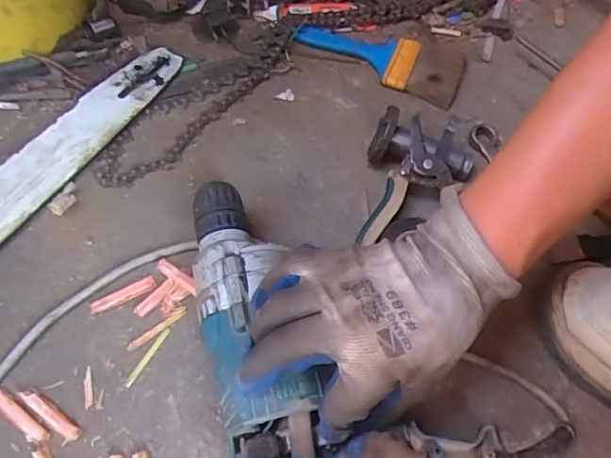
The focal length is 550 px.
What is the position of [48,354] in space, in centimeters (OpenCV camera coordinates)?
(-18.8, 9.2, 40.4)

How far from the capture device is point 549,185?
0.984 feet

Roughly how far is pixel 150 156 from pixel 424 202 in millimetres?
258

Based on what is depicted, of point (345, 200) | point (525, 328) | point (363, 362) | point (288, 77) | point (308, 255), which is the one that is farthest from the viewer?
point (288, 77)

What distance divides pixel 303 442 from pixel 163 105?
1.182 ft

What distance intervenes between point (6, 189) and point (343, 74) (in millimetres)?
349

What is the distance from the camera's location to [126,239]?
463 mm

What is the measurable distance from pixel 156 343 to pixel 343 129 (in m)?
0.272

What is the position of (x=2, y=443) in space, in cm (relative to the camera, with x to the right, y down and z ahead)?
(-20.4, 14.4, 37.0)

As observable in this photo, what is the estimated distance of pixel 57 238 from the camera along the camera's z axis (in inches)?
18.08

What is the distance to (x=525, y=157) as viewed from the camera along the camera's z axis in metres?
0.310

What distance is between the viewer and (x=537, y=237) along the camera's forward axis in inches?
11.93

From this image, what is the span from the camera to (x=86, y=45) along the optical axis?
57.8cm

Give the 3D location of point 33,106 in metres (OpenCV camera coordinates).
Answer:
(-0.265, -0.120, 0.538)

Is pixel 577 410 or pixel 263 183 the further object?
pixel 263 183

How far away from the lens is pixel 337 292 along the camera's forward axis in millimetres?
305

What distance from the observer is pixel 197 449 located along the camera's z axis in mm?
378

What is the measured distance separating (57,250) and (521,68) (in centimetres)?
51.0

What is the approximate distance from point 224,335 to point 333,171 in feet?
0.706

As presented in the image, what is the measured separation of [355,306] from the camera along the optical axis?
11.63 inches

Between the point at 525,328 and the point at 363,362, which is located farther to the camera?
the point at 525,328

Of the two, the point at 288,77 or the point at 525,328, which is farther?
the point at 288,77

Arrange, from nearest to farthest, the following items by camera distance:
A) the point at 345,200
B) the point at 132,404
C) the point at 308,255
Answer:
the point at 308,255
the point at 132,404
the point at 345,200
